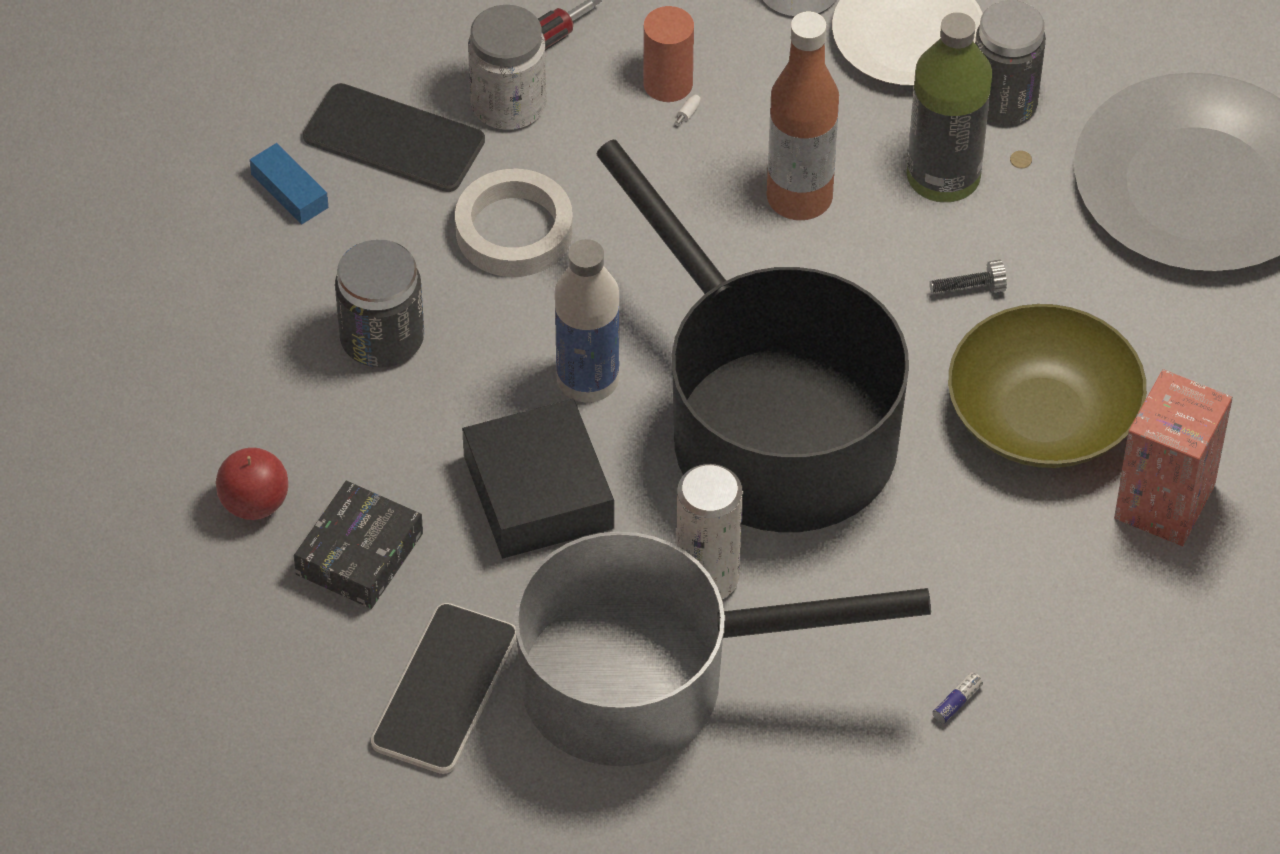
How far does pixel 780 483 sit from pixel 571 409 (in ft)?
0.671

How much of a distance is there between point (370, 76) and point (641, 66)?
250 millimetres

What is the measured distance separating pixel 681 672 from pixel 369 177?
0.600 metres

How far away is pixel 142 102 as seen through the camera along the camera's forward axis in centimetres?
379.9

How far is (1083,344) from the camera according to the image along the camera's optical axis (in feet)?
11.855

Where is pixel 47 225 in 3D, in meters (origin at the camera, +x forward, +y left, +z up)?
(3.715, 0.531, 0.181)

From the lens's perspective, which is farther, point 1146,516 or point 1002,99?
point 1002,99

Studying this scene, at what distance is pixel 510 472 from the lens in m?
3.505

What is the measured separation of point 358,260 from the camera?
356.9 centimetres

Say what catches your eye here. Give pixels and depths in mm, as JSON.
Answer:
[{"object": "bowl", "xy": [1046, 385], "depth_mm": 3608}, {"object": "jar", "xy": [379, 303], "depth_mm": 3547}]

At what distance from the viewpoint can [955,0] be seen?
3.852 metres

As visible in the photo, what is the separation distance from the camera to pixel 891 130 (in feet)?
12.406

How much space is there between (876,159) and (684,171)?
0.175 meters

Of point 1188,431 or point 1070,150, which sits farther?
point 1070,150

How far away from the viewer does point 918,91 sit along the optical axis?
11.936 feet

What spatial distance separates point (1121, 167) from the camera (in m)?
3.748

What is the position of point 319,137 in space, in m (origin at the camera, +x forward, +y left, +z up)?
(3.764, 0.291, 0.263)
